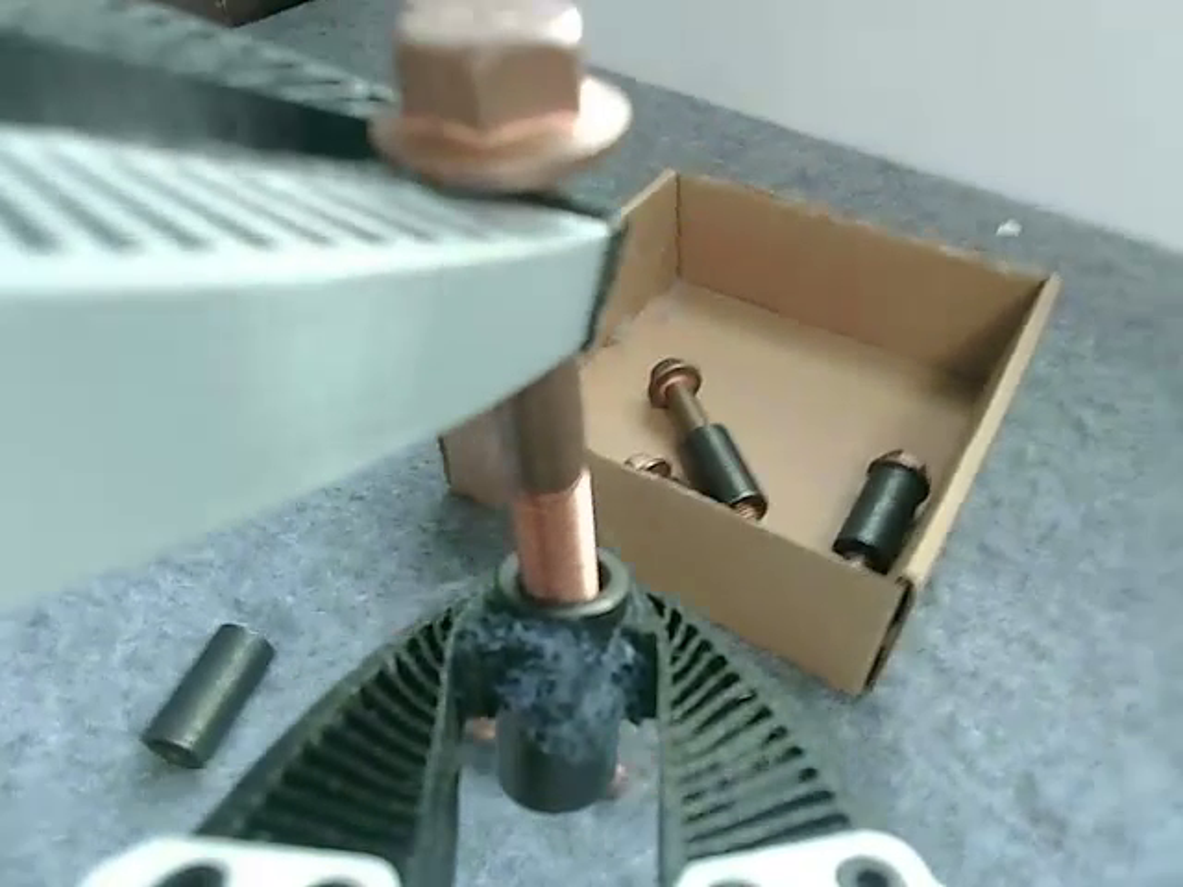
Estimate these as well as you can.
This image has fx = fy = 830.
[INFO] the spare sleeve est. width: 0.8 inches.
